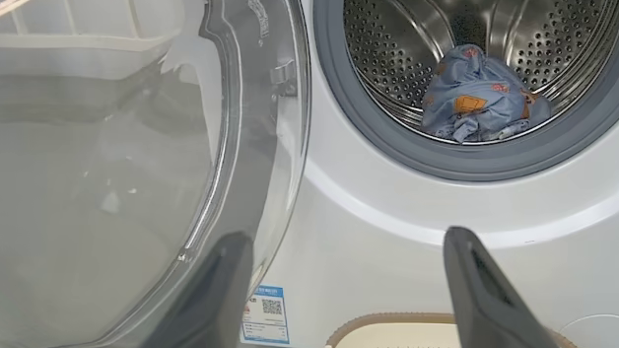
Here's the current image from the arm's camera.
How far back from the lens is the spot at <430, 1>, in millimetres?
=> approx. 712 mm
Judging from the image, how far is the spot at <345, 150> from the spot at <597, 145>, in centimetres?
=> approx. 25.4 cm
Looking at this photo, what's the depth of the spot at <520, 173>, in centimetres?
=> approx. 48.1 cm
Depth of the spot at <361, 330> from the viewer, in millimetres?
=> approx. 541 mm
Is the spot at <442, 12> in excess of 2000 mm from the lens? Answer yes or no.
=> no
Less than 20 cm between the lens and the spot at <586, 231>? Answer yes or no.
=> no
